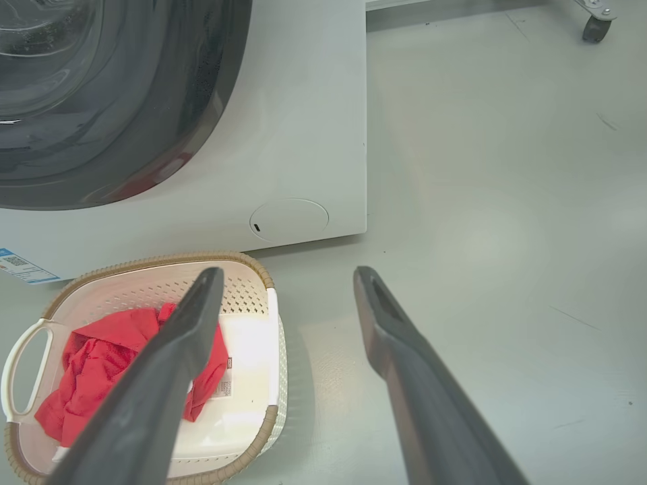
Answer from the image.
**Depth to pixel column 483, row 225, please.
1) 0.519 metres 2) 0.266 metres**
1

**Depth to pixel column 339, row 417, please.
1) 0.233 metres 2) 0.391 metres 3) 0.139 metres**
2

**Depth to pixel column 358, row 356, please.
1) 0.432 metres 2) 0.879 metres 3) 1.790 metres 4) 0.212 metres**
1

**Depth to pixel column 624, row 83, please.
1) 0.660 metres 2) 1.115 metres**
1

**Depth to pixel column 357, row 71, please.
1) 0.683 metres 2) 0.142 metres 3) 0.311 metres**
3

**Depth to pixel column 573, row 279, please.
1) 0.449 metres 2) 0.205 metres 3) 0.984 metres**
1

